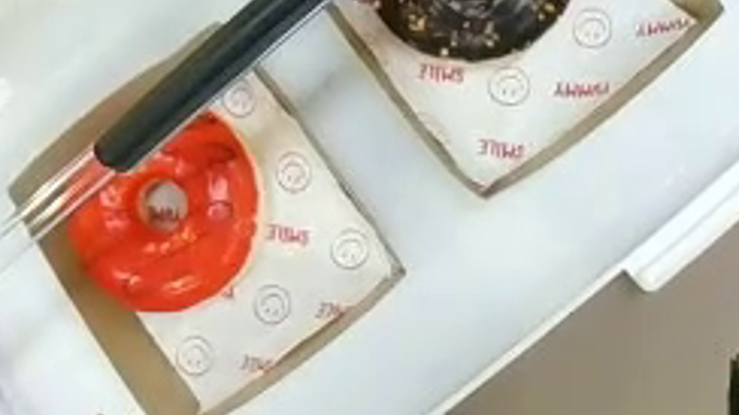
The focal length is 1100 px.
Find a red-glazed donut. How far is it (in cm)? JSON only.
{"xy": [162, 237], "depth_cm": 47.4}
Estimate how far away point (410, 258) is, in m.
0.48
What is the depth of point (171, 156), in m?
0.47
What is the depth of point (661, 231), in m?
0.44
